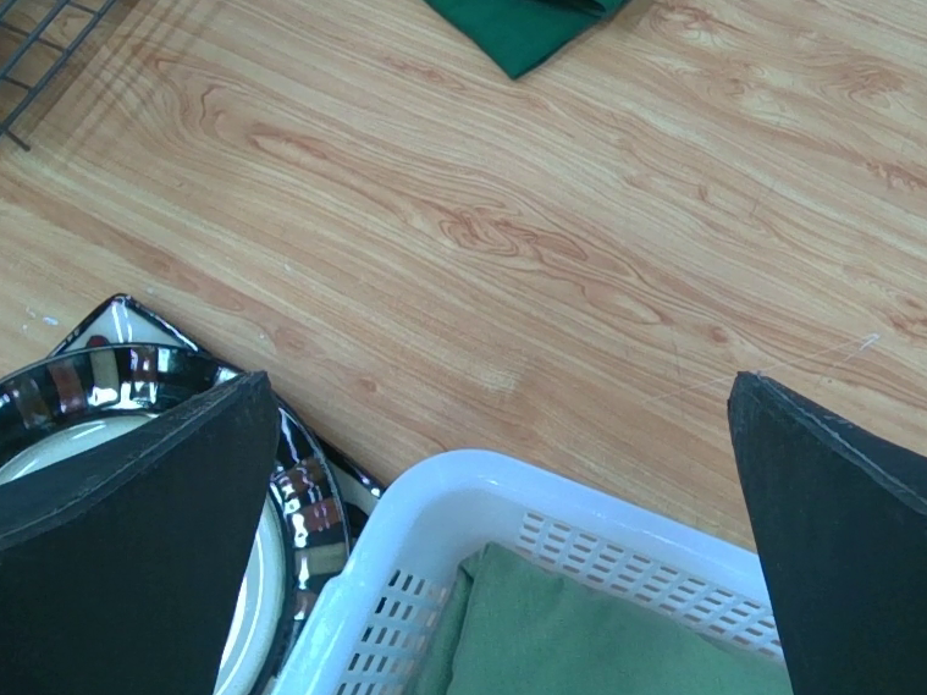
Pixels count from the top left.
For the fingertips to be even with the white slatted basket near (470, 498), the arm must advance 4.6 cm.
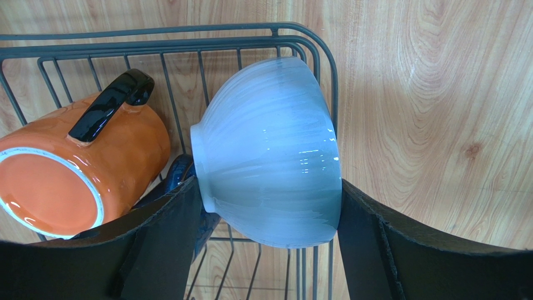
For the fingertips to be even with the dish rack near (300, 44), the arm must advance 12.3 cm.
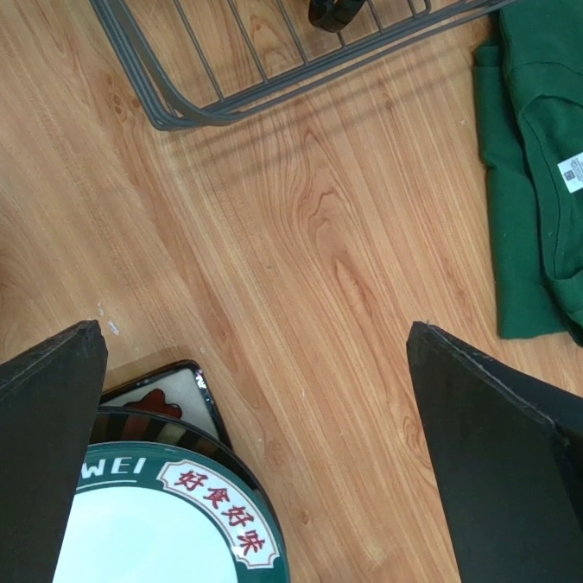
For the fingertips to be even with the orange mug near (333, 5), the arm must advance 20.8 cm.
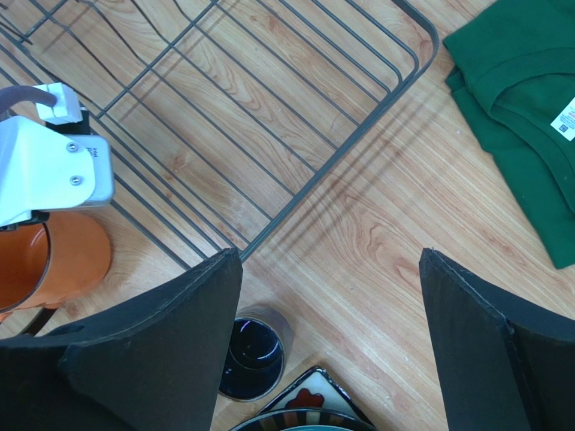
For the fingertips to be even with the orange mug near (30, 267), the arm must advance 10.1 cm.
